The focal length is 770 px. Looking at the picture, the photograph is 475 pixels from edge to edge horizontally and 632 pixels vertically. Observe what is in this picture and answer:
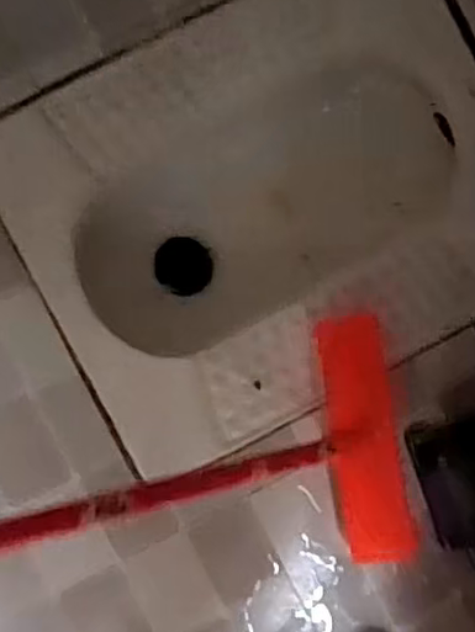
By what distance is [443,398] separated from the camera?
0.810 m

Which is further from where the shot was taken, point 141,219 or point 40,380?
point 141,219

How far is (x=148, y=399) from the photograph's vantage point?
801 mm

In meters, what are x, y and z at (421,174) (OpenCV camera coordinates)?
(0.209, -0.161, 0.879)

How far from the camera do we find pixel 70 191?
79.9 centimetres

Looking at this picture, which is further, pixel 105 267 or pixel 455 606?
pixel 105 267

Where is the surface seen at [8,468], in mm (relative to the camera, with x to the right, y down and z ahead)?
(-237, 158, 785)

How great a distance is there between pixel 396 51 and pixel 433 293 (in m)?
0.268

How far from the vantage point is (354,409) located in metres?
0.740

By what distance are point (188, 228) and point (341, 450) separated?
1.097 feet

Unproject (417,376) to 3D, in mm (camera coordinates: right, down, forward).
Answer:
(191, 64, 813)

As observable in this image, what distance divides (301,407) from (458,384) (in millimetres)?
169

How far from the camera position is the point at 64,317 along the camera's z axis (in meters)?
0.802

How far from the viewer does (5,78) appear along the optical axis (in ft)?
2.589

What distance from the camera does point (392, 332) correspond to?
0.816 metres

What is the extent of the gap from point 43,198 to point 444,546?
556 millimetres

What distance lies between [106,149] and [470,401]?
1.518ft

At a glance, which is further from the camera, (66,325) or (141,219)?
(141,219)

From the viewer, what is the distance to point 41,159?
2.605ft

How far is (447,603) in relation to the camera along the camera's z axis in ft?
2.628

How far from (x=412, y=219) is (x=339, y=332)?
205 mm
